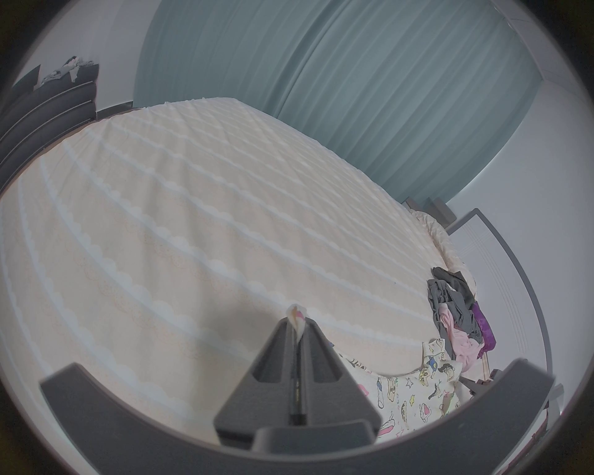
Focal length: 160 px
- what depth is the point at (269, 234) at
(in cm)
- 26.1 cm.
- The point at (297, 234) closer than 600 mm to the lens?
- Yes.
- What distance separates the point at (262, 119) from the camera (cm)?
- 65.2 cm.
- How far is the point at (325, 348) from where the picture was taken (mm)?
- 60 mm.
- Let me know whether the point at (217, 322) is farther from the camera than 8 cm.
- Yes.
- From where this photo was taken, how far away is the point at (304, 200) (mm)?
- 377 mm.
